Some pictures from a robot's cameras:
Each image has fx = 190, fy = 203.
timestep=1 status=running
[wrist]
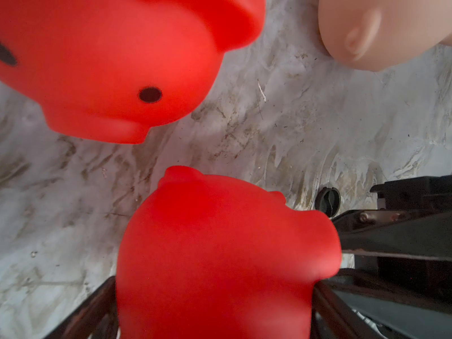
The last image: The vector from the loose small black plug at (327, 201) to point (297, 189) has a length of 46 millimetres.
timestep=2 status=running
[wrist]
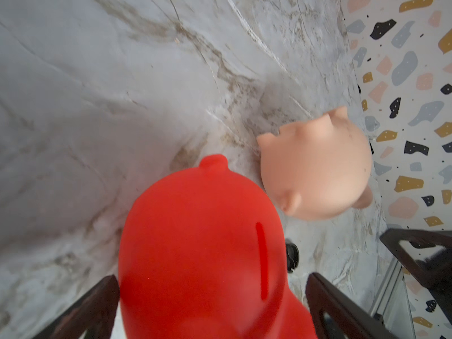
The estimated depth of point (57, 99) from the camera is 126 millimetres.
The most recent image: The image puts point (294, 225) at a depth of 275 millimetres.
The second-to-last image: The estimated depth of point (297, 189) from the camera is 211 millimetres.
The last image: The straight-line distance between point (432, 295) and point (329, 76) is 344 millimetres.
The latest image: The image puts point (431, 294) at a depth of 202 millimetres.
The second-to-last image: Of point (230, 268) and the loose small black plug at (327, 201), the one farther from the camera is the loose small black plug at (327, 201).
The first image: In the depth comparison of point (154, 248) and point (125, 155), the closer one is point (154, 248).
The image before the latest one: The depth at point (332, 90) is 218 millimetres.
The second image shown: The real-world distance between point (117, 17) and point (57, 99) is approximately 84 millimetres.
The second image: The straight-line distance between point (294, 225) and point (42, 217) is 272 millimetres.
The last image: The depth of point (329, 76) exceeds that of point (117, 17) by 235 millimetres.
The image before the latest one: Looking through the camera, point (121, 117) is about 69 millimetres away.
